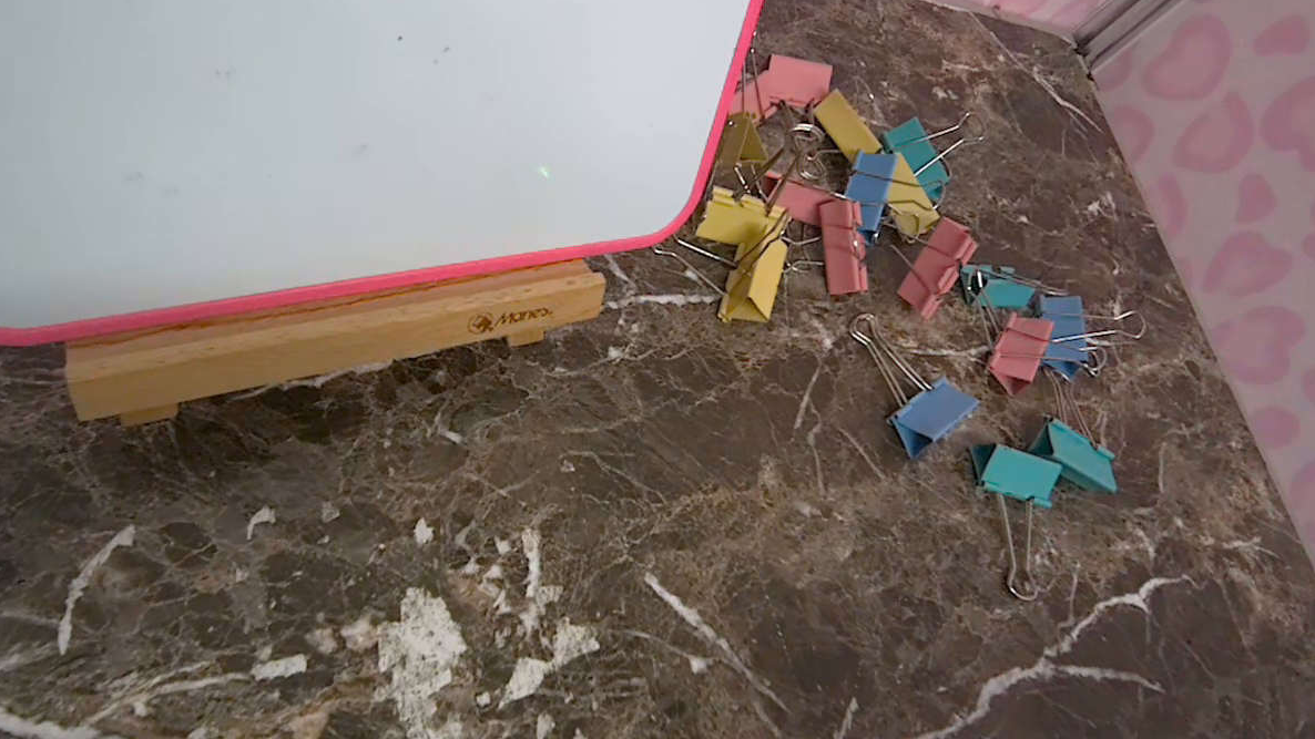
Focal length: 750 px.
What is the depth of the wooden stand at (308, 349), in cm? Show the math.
Real size ≈ 18.6 cm
Edges: (67, 388), (602, 303)
Size in pixels = √((602 - 67)² + (388 - 303)²) = 542 px
Distance = focal length · real size / size in pixels = 750 · 18.6 / 542 = 25.7 cm
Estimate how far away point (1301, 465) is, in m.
0.606
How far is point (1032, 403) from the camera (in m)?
0.479
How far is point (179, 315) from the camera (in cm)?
24.6
